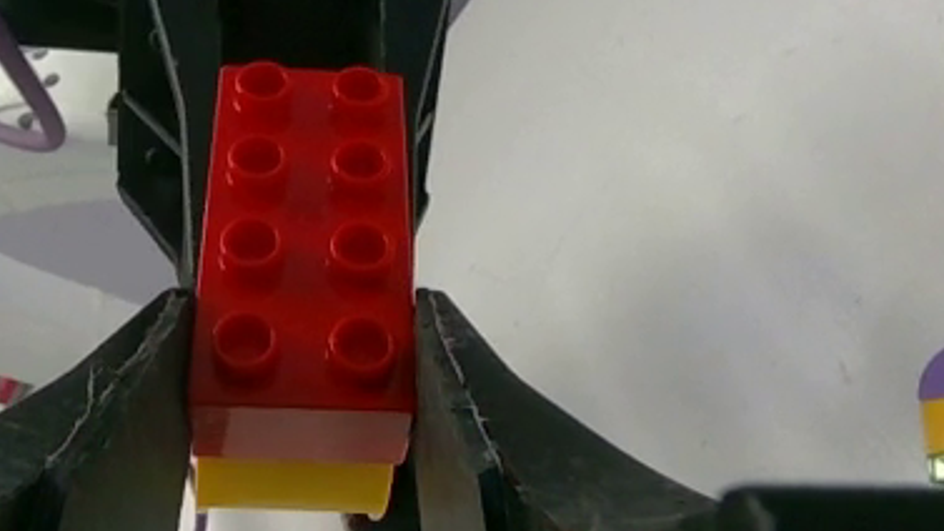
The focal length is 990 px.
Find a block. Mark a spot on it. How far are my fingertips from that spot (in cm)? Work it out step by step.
Where the fingertips would meet: at (303, 310), depth ≈ 14.9 cm
Block: at (304, 286), depth ≈ 14.0 cm
Ahead = object depth - fingertip depth = 14.0 - 14.9 = -0.9 cm
Right of the fingertips ≈ 0.0 cm
Down from the fingertips ≈ -0.4 cm
Total distance = √(ahead² + right² + down²) = √((-0.9)² + 0.0² + (-0.4)²) = 1.0 cm
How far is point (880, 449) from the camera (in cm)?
38.8
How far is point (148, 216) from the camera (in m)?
0.224
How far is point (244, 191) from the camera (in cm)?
14.9
